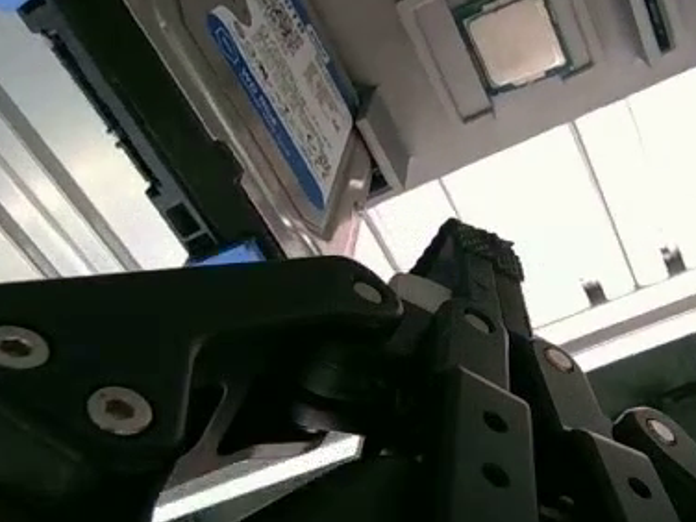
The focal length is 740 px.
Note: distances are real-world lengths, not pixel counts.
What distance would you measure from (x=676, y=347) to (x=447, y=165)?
115.7 centimetres

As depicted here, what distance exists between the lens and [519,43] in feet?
0.932

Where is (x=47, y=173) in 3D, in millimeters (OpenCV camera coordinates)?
(-137, -40, 355)

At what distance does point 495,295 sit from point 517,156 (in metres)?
0.200

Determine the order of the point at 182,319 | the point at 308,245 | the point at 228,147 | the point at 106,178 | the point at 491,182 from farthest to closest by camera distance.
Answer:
the point at 106,178
the point at 491,182
the point at 308,245
the point at 228,147
the point at 182,319

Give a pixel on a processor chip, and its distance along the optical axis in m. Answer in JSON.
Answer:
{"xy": [511, 37], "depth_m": 0.284}

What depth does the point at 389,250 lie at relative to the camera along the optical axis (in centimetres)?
35.6

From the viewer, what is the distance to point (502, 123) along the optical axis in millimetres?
308

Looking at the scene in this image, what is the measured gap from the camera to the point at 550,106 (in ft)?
0.993

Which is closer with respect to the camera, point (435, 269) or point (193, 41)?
point (435, 269)

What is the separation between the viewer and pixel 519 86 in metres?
0.295

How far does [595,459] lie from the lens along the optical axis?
0.092 m

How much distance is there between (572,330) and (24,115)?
0.901 ft

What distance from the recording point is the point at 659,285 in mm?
345

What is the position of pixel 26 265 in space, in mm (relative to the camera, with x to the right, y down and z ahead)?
(-158, 3, 381)

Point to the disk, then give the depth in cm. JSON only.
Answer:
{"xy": [243, 54], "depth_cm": 20.3}

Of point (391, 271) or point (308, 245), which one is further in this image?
point (391, 271)

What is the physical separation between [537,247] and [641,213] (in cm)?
5.0

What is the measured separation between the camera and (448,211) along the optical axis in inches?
13.43
